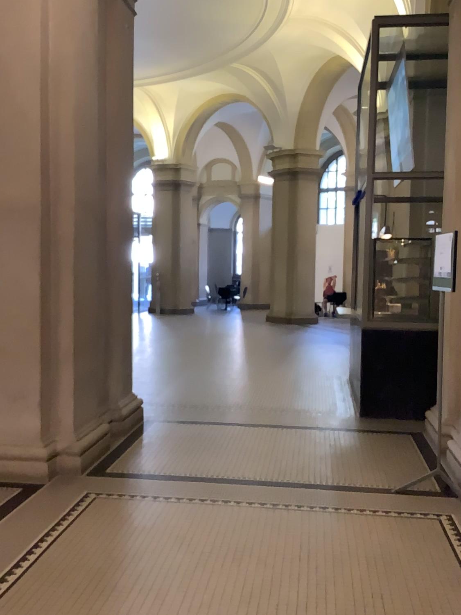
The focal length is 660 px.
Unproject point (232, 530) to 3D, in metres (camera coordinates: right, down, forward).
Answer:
(0.01, 1.31, 3.90)

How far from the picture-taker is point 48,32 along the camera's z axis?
4736 mm

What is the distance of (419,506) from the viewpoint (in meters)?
4.34

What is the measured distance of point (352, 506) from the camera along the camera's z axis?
4.32 metres

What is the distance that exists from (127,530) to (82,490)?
2.53 feet

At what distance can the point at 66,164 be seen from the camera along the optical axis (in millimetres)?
4856

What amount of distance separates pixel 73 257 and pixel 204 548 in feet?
7.81

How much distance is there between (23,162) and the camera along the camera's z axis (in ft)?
15.7

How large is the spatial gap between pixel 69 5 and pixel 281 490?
12.4 feet

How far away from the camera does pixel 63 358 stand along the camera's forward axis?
494 centimetres

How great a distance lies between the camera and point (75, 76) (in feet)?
16.0

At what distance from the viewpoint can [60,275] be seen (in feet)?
16.1

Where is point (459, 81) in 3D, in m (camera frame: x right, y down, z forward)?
(1.67, -1.64, 4.79)

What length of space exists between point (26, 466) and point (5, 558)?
1295 millimetres

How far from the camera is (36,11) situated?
15.4ft

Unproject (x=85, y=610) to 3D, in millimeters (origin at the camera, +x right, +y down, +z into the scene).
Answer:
(-653, 1359, 2979)
